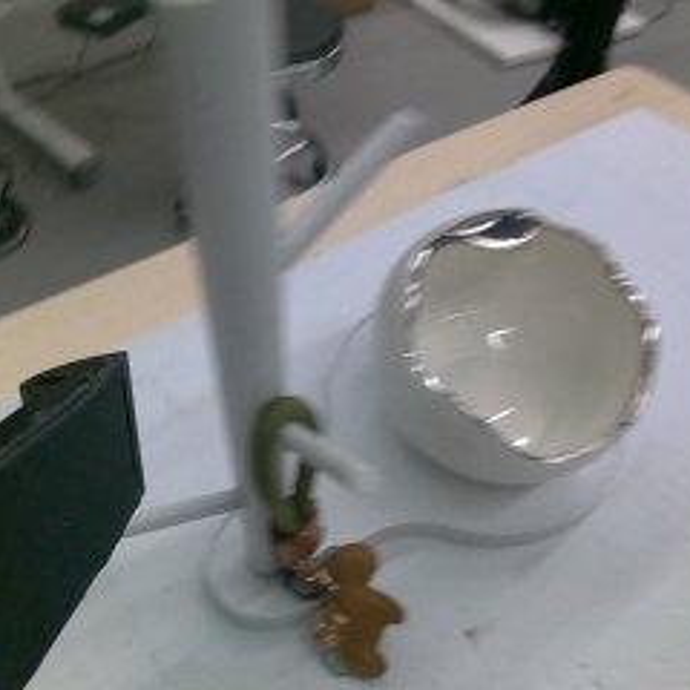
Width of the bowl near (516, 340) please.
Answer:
Something like 4.8 inches.
